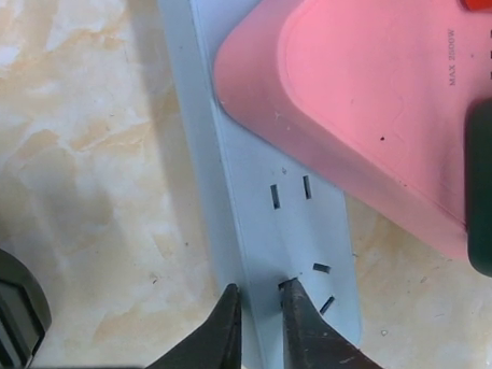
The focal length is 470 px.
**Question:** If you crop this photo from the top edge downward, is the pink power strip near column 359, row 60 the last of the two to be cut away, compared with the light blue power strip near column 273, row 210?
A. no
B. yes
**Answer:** A.

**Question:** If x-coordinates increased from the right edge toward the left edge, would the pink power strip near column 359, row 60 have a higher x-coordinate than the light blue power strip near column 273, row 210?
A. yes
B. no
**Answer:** B.

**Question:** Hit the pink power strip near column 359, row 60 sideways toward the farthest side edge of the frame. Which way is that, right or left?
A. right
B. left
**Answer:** B.

